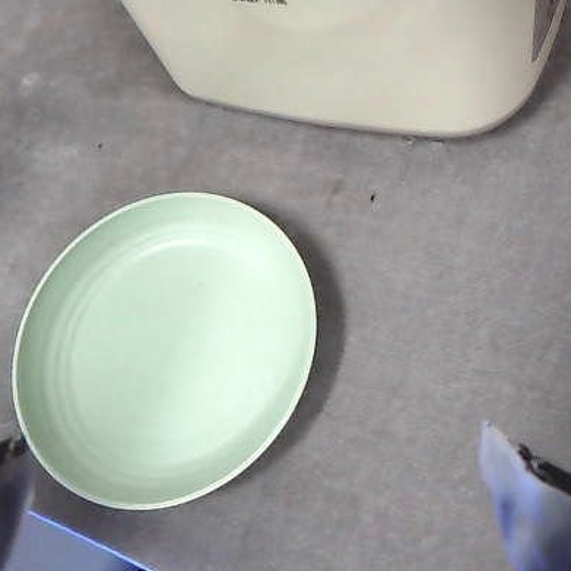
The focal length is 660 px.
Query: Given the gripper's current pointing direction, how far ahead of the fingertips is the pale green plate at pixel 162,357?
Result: Estimated 261 mm.
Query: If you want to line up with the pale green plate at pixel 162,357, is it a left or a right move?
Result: Easy: left.
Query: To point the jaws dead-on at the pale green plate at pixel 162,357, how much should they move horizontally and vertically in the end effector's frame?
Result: Move 63 mm to the left and 94 mm down.
